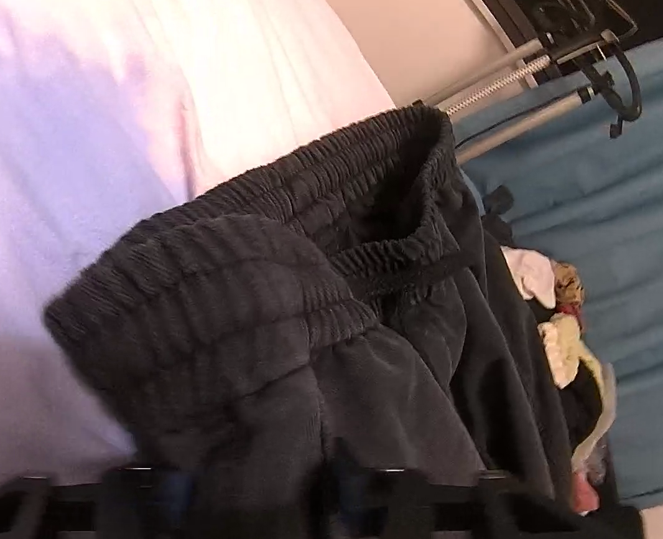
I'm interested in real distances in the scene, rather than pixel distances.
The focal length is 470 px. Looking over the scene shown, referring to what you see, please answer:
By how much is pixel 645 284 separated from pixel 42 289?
65.07 inches

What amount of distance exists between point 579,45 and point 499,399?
38.98 inches

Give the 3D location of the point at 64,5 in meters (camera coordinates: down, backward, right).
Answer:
(-0.138, -0.178, -0.124)

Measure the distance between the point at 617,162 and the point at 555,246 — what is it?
0.352m

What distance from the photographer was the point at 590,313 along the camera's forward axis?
4.708ft

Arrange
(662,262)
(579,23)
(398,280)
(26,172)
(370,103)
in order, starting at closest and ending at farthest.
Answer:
(26,172) → (398,280) → (370,103) → (579,23) → (662,262)

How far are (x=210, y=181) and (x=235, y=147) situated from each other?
0.035 metres

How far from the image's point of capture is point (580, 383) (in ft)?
3.624

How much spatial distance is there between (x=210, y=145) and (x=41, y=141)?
0.318 ft

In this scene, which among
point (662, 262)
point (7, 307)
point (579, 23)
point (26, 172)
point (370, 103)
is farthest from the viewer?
point (662, 262)

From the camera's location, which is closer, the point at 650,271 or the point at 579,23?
the point at 579,23

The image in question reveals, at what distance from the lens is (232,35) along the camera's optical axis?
0.923 ft

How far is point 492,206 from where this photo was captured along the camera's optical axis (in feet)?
4.637

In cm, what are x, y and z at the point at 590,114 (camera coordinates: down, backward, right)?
(-48.0, -119.3, 78.1)

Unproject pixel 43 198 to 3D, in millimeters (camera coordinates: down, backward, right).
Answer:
(-29, -144, -101)

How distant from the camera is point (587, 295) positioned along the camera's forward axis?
4.659 ft

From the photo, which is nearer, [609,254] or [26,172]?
[26,172]

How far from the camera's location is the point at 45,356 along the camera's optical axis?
0.397ft

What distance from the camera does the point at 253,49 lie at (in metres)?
0.295

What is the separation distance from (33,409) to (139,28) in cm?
20.1

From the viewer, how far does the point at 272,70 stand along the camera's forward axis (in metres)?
0.303

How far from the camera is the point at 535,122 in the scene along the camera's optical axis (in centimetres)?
101.3

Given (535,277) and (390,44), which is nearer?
(535,277)
